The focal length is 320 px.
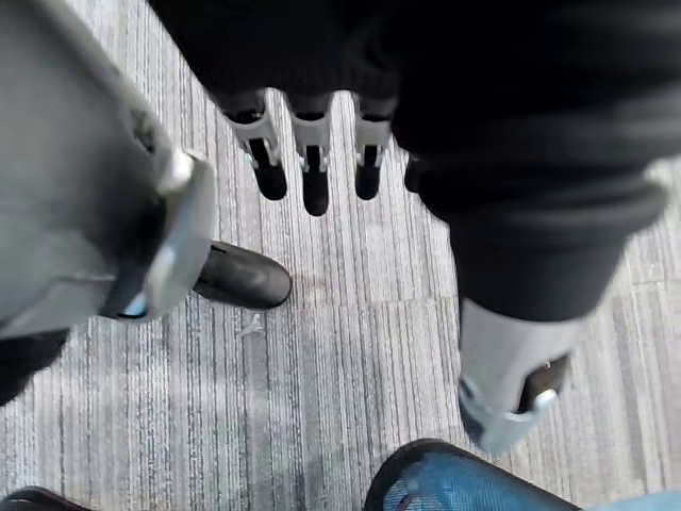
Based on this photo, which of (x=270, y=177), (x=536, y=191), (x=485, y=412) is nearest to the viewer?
(x=536, y=191)

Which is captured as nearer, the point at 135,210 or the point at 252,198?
the point at 135,210

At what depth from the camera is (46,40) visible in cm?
5.6

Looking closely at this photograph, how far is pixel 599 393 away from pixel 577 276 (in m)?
0.603

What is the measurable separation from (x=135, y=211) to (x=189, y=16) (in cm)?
4.9

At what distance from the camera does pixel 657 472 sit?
0.526m

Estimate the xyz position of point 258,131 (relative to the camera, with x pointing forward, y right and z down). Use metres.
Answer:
(0.127, -0.036, -0.052)

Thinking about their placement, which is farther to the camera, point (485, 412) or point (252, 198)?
point (252, 198)

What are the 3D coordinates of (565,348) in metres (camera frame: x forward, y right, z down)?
(0.063, 0.042, 0.017)

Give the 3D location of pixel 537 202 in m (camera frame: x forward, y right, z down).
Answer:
(0.050, 0.029, -0.009)

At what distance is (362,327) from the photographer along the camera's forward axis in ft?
1.348

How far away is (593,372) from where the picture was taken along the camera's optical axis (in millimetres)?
503

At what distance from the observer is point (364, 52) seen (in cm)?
5.7

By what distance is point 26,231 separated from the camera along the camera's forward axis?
0.189ft

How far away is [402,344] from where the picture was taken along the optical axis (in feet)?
1.384

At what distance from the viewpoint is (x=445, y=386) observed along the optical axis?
428 millimetres

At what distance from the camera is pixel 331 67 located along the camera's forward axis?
0.065 metres

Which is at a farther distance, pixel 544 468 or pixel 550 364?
pixel 544 468

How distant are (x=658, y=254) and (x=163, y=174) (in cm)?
80.2

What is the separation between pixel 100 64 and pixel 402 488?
0.432 metres

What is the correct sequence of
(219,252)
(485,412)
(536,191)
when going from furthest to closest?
(219,252) > (485,412) > (536,191)

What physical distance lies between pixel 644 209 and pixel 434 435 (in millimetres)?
434

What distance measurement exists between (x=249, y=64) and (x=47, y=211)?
0.161 feet
